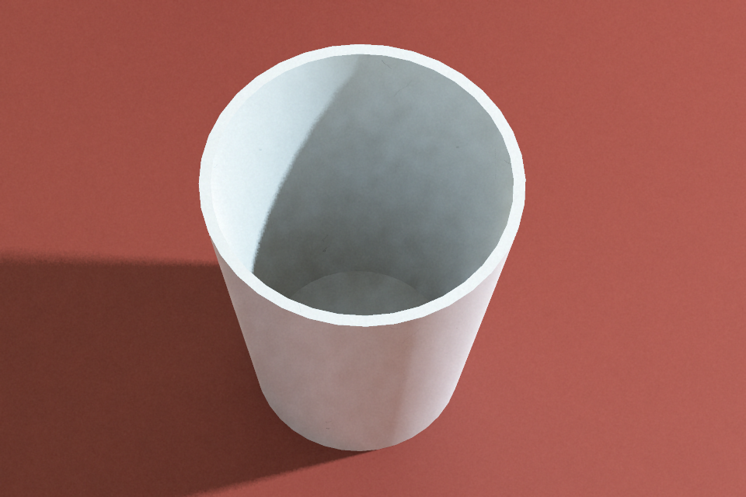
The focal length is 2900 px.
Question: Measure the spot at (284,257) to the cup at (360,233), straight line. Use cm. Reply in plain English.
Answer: approx 2.3 centimetres

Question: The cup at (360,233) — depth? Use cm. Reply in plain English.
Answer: Maybe 81.1 centimetres.

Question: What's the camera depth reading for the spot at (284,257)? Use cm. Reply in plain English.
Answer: It's 80.5 centimetres away.

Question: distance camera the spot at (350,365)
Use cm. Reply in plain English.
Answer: That's 73.8 centimetres.

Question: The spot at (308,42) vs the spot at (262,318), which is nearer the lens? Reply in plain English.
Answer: The spot at (262,318) is closer.

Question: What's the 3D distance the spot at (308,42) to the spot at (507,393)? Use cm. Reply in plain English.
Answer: I'd say 13.0 centimetres.

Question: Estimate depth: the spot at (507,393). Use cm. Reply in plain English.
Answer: Maybe 81.3 centimetres.

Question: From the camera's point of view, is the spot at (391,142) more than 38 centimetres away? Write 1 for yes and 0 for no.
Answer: 1

